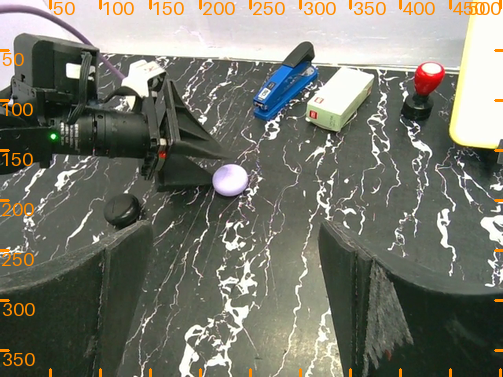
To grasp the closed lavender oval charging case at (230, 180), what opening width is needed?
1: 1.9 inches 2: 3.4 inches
1

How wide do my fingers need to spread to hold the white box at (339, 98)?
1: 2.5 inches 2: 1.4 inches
1

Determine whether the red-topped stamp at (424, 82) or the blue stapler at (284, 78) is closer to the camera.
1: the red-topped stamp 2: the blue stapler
1

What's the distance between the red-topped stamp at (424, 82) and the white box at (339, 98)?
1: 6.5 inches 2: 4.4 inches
2

